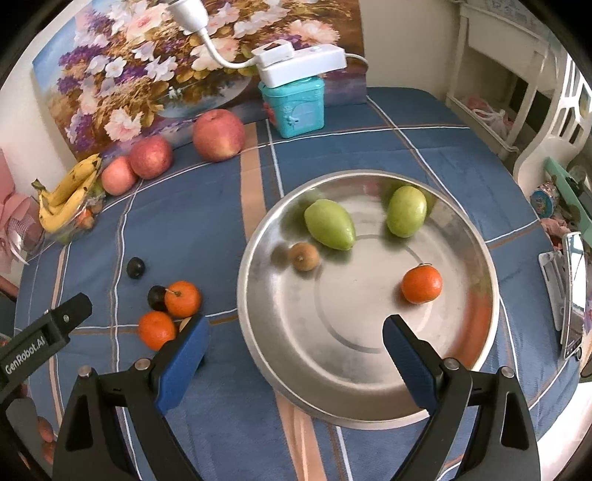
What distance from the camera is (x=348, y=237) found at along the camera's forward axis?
18.7cm

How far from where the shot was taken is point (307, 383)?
5.90 inches

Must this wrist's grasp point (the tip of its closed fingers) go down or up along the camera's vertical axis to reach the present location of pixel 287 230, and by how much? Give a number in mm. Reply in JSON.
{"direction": "up", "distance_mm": 59}

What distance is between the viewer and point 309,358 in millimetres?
169

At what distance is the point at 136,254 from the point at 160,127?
0.22 meters

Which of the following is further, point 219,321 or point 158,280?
point 158,280

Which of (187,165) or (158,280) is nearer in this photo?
(158,280)

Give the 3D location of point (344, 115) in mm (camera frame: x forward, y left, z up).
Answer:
(308, -79, 222)

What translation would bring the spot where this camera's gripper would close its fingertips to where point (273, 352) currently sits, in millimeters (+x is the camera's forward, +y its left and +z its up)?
(29, 17, -37)

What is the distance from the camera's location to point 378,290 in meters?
0.19

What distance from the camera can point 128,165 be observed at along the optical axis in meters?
0.28

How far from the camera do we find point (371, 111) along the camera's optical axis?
311mm

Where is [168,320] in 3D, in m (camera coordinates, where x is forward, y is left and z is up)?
(0.179, 0.116, -0.061)

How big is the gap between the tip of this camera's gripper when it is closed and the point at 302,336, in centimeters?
5.9

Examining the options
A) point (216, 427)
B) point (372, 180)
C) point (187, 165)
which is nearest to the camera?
point (216, 427)

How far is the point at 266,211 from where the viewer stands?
0.23m

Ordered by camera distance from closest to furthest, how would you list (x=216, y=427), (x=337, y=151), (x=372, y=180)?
(x=216, y=427) < (x=372, y=180) < (x=337, y=151)

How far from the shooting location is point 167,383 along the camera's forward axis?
61 mm

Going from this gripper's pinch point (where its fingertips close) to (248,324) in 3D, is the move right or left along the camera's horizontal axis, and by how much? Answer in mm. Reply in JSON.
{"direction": "left", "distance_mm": 35}

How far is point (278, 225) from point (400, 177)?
131mm

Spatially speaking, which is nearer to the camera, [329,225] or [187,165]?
[329,225]

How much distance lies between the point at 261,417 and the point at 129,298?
7.80 inches

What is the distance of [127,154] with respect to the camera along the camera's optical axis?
0.30 m

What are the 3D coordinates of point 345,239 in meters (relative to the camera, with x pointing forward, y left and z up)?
(0.187, -0.042, 0.012)

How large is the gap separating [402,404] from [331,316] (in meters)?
0.10

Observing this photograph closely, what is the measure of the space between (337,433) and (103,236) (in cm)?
40.0

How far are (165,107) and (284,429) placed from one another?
0.45 m
